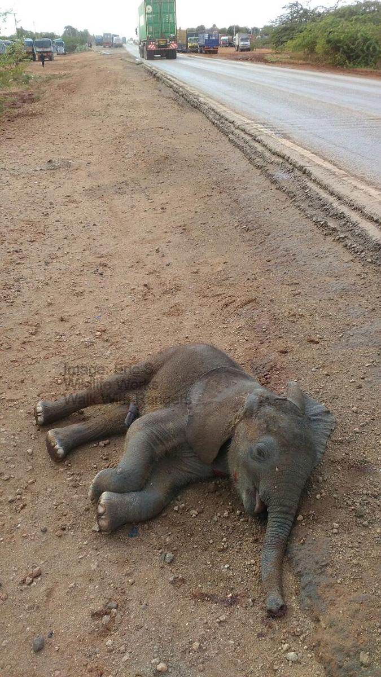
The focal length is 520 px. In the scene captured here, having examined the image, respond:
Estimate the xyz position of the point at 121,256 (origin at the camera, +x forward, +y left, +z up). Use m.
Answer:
(7.04, 0.92, 1.10)

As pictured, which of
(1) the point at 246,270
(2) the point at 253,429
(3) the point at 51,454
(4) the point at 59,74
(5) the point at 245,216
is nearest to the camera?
(2) the point at 253,429

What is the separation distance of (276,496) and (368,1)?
141 feet

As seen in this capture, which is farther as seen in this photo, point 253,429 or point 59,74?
point 59,74

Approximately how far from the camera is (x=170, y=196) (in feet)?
29.1

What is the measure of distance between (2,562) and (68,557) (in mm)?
383

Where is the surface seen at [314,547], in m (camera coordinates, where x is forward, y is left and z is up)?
(2.81, -0.67, -1.12)

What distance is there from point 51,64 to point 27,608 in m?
51.6

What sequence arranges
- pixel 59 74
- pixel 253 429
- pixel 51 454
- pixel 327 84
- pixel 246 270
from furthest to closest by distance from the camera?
1. pixel 59 74
2. pixel 327 84
3. pixel 246 270
4. pixel 51 454
5. pixel 253 429

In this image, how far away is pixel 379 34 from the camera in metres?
27.7

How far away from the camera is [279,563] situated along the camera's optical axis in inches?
107

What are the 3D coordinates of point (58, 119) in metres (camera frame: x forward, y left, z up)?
(16.53, 4.15, 6.91)

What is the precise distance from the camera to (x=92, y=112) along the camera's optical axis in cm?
1709

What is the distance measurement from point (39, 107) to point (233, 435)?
19298mm

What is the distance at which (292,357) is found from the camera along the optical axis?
14.6ft

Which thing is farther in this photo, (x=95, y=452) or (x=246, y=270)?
(x=246, y=270)

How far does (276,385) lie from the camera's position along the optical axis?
13.5 ft

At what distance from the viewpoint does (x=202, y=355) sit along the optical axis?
383 cm

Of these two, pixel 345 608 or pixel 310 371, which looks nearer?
pixel 345 608

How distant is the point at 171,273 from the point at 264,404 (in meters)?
3.74

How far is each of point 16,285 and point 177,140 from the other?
22.6ft

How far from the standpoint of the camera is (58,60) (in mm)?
53500

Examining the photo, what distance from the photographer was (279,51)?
45.1 meters
